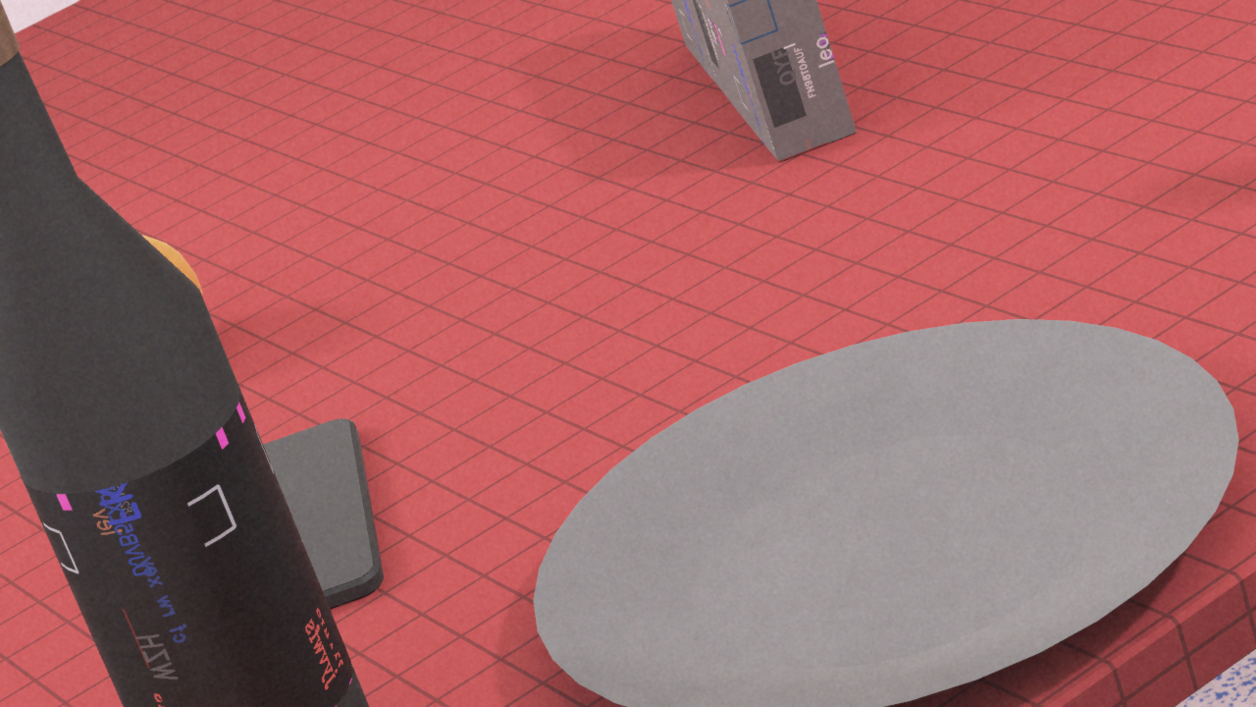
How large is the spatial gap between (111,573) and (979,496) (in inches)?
12.20

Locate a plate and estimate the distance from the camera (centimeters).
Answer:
(887, 518), 119.9 centimeters

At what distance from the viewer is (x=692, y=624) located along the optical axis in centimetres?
117.5

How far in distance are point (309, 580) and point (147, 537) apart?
0.068m

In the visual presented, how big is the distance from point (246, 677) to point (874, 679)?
0.670 feet

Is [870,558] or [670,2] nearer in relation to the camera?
[870,558]

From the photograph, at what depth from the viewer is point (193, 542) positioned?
108.0 centimetres

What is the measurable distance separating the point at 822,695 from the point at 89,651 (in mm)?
343

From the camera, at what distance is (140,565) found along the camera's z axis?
1.080 metres

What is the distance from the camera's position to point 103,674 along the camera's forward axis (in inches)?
50.55

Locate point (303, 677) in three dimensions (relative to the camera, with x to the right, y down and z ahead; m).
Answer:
(-0.107, 0.106, 1.115)

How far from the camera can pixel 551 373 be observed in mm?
1394

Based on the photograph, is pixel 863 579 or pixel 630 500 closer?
pixel 863 579

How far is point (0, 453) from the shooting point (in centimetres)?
149.3

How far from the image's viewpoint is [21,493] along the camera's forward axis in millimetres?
1449

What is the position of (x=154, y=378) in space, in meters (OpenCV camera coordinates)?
(-0.148, 0.008, 1.059)

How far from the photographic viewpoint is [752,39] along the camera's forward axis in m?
1.485

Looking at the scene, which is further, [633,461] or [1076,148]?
[1076,148]
